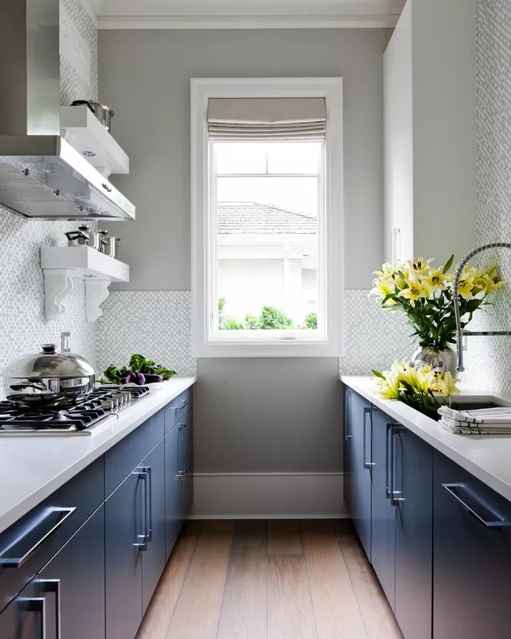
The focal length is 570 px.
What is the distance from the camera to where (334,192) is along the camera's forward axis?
337cm

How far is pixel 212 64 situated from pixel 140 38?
447 millimetres

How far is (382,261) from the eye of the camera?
11.0 ft

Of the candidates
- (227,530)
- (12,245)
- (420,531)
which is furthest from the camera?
(227,530)

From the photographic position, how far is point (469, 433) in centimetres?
153

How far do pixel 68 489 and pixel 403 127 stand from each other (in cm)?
238

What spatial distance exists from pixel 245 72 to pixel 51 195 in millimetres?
1830

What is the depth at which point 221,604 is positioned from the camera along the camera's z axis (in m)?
2.33

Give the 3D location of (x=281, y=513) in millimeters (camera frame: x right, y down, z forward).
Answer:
(155, 1139, 3372)

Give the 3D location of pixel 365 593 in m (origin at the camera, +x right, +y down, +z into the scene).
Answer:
(0.47, 1.16, 2.42)

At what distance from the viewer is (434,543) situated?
152 centimetres

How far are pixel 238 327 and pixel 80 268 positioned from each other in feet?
3.91

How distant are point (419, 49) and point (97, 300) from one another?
2.07m

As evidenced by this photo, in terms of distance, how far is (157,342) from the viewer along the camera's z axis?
342cm

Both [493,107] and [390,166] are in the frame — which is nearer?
[493,107]

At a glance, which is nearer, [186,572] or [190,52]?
[186,572]

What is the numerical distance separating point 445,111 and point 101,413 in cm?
208

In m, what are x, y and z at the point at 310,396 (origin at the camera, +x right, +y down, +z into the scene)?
(0.32, 0.45, 3.39)

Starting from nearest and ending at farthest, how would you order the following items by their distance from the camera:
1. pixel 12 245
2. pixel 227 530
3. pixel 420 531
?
1. pixel 420 531
2. pixel 12 245
3. pixel 227 530

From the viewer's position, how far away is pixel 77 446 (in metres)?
1.38

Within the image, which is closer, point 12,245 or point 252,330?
point 12,245

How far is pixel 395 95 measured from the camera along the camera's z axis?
3060mm

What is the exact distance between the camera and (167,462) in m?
2.50
